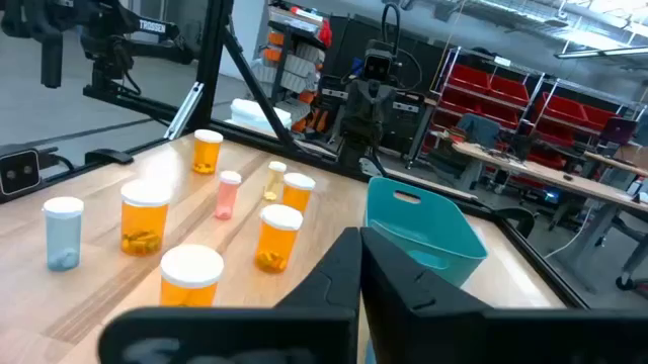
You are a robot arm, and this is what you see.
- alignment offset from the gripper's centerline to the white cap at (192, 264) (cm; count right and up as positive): (-11.1, -8.7)
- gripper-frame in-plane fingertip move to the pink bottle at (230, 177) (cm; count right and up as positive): (-13.4, -8.5)
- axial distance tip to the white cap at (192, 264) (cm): 11.2
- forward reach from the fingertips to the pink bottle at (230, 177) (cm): 30.1
